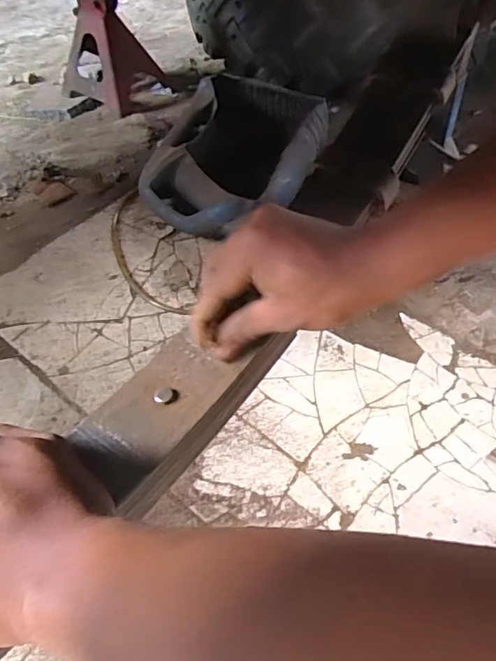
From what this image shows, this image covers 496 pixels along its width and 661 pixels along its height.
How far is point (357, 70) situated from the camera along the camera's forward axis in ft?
3.37

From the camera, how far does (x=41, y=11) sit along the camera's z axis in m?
1.51

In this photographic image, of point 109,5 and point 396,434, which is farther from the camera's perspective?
point 109,5

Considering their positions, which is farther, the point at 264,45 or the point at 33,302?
the point at 264,45

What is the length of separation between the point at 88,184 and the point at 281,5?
0.48m

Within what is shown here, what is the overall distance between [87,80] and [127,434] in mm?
940

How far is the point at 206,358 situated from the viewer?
15.02 inches

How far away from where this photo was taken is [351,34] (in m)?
0.98

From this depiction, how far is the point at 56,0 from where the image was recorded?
4.957ft

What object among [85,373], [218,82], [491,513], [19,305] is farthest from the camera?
[218,82]

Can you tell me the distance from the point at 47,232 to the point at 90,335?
9.22 inches

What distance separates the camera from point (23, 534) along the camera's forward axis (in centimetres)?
24.4

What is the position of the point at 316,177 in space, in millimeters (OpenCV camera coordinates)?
(62, -137, 476)

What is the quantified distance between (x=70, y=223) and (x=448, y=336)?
0.60 meters

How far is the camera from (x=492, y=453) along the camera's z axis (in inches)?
23.24

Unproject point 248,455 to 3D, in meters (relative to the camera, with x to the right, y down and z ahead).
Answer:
(0.000, 0.142, 0.604)

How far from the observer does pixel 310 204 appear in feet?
1.55

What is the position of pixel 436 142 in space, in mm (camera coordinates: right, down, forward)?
(250, -249, 704)

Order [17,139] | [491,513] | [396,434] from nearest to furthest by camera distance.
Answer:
1. [491,513]
2. [396,434]
3. [17,139]

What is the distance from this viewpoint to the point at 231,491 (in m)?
0.58

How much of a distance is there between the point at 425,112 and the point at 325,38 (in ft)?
2.03

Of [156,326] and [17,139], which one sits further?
[17,139]

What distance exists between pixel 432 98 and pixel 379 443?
36.2 centimetres
